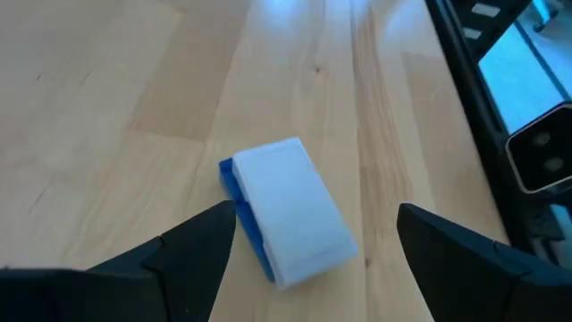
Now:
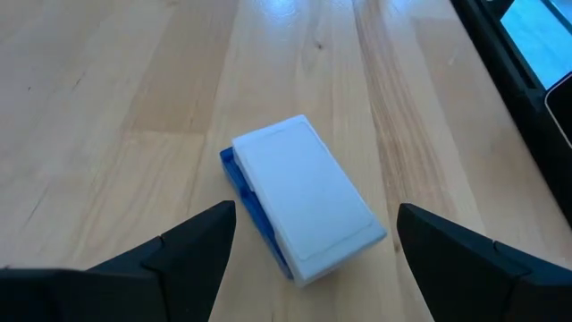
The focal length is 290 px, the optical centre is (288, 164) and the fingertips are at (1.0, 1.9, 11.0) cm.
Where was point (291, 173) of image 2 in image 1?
[283, 190]
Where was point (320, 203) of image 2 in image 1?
[305, 218]
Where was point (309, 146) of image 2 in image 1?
[300, 167]
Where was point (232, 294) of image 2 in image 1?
[220, 292]
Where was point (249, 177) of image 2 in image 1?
[245, 189]
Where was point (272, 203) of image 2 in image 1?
[263, 214]
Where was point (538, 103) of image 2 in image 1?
[501, 145]
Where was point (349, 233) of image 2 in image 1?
[328, 248]
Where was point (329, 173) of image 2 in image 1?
[315, 193]
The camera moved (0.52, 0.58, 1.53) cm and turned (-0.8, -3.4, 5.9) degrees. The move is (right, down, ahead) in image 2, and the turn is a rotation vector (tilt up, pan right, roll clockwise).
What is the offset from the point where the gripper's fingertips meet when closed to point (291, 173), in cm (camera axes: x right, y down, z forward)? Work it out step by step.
Same point in image 1: (283, 190)
Lens distortion: small
Without the rotation = (283, 190) rotated by (0.8, 3.4, -5.9) degrees = (303, 185)
Parallax in x = 303 - 291 = 12 px
Pixels from centre = 303 - 288 = 15 px
Depth = (focal length · move right - pixels from centre · move ahead) / parallax = (290 · 0.52 - 15 · 1.53) / 12 = (150.8 - 22.95) / 12 = 127.85 / 12 = 10.7 cm
Right of the camera = (x - centre x) · depth / focal length = (291 - 288) · 10.7 / 290 = 0.1 cm
Down from the camera = (y - centre y) · depth / focal length = (173 - 164) · 10.7 / 290 = 0.3 cm
Offset = (right, down, depth) - fingertips = (0.1, 0.3, 10.7) - (1.0, 1.9, 11.0) = (-0.9, -1.6, -0.3) cm
Would the fingertips close on that exact spot? maybe
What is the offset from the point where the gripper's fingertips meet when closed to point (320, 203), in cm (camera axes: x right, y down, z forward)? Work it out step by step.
Same point in image 1: (305, 218)
Lens distortion: small
Without the rotation = (305, 218) rotated by (0.8, 3.4, -5.9) degrees = (328, 211)
Parallax in x = 328 - 320 = 8 px, too small to triangulate
Depth ≈ 10.6 cm
Right of the camera = (x - centre x) · depth / focal length = (320 - 288) · 10.6 / 290 = 1.2 cm
Down from the camera = (y - centre y) · depth / focal length = (203 - 164) · 10.6 / 290 = 1.4 cm
Offset = (right, down, depth) - fingertips = (1.2, 1.4, 10.6) - (1.0, 1.9, 11.0) = (0.2, -0.5, -0.4) cm
Would the fingertips close on that exact spot? yes
